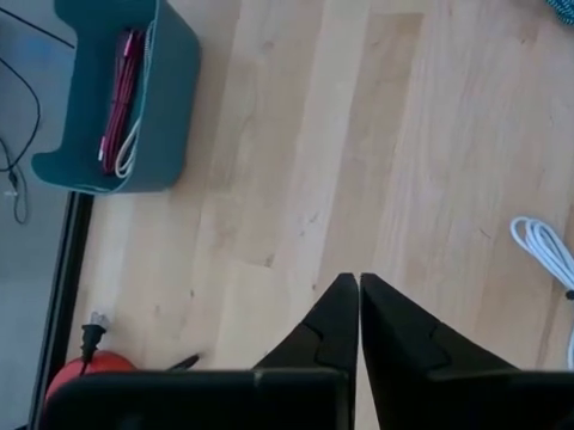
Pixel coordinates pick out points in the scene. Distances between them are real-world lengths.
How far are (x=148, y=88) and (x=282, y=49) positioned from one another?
0.436 ft

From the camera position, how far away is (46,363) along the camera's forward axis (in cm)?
48.2

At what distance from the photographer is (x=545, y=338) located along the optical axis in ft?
0.90

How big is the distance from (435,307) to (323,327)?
272mm

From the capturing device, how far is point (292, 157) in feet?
1.23

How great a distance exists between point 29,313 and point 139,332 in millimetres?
1755

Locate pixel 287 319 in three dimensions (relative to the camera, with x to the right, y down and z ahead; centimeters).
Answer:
(0.1, 10.0, 36.9)

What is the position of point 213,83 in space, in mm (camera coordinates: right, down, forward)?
(-77, -140, 420)

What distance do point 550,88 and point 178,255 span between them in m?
0.38

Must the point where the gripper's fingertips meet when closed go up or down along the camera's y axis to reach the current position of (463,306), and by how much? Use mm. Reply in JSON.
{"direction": "down", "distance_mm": 54}

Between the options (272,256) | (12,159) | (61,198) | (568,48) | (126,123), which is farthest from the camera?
(12,159)

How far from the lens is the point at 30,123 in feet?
6.23

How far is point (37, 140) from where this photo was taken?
6.146 feet

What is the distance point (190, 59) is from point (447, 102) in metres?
0.26

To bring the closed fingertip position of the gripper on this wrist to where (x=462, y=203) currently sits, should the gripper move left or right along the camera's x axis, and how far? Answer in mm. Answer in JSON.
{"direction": "right", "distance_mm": 124}

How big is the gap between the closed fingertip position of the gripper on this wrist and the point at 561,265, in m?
0.23

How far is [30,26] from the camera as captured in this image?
1890 mm

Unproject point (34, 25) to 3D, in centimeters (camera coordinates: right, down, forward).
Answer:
(-115.3, -86.7, 186.6)

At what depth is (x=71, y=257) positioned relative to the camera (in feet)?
1.58

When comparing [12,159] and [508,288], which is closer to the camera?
[508,288]

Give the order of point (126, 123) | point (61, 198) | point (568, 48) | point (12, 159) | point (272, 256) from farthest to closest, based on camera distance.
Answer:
point (12, 159) > point (61, 198) > point (126, 123) > point (272, 256) > point (568, 48)

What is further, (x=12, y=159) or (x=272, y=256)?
(x=12, y=159)

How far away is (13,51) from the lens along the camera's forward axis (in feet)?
6.48

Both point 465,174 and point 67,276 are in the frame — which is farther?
point 67,276

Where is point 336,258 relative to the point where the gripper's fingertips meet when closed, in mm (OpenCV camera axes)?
(26, 20, 243)

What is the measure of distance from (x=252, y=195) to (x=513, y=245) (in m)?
0.24

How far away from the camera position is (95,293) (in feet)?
1.58
